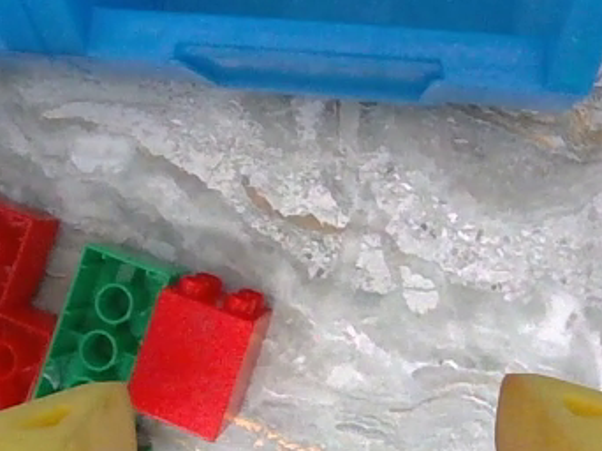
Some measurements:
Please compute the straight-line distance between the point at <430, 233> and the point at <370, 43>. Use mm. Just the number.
79

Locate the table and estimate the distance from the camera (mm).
<535, 240>, 230 millimetres

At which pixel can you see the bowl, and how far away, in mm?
not visible

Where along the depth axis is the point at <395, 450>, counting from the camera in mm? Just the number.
238

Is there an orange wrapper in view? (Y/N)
N

